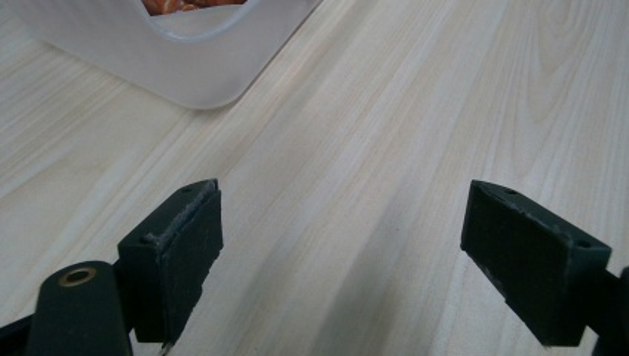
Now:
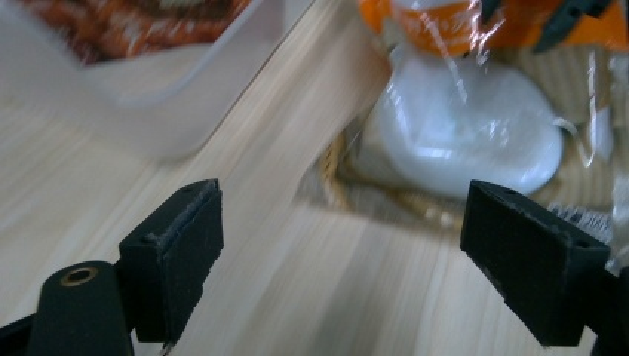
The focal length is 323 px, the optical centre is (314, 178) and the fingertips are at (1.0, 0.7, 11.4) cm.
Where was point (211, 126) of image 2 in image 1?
[247, 80]
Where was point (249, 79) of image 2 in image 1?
[285, 38]
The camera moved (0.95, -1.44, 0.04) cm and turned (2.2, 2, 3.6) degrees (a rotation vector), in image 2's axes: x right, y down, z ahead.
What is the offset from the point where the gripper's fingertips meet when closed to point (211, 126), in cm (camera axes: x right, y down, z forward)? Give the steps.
In image 1: (247, 80)
Lens distortion: small
Corrected for the turn = (247, 80) rotated by (-2.2, -2, -3.6) degrees = (230, 97)
Disparity in y = 97 - 126 = -29 px
Pixels from centre = 97 - 178 = -81 px
Depth = (focal length · move down - pixels from centre · move ahead) / disparity = (323 · (-1.44) - (-81) · 0.04) / (-29) = (-465.12 - (-3.24)) / (-29) = -461.88 / (-29) = 15.9 cm
Right of the camera = (x - centre x) · depth / focal length = (211 - 314) · 15.9 / 323 = -5.1 cm
Down from the camera = (y - centre y) · depth / focal length = (126 - 178) · 15.9 / 323 = -2.6 cm
From the fingertips = (right, down, depth) - fingertips = (-5.1, -2.6, 15.9) - (1.0, 0.7, 11.4) = (-6.1, -3.3, 4.5) cm
Would closing now pinch that exact spot? no
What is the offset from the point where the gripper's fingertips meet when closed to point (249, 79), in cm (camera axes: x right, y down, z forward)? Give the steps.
In image 1: (285, 38)
Lens distortion: small
Corrected for the turn = (285, 38) rotated by (-2.2, -2, -3.6) degrees = (266, 54)
Disparity in y = 54 - 79 = -25 px
Pixels from centre = 54 - 178 = -124 px
Depth = (focal length · move down - pixels from centre · move ahead) / disparity = (323 · (-1.44) - (-124) · 0.04) / (-25) = (-465.12 - (-4.96)) / (-25) = -460.16 / (-25) = 18.4 cm
Right of the camera = (x - centre x) · depth / focal length = (249 - 314) · 18.4 / 323 = -3.7 cm
Down from the camera = (y - centre y) · depth / focal length = (79 - 178) · 18.4 / 323 = -5.6 cm
From the fingertips = (right, down, depth) - fingertips = (-3.7, -5.6, 18.4) - (1.0, 0.7, 11.4) = (-4.7, -6.3, 7.0) cm
Would closing now pinch that exact spot? no
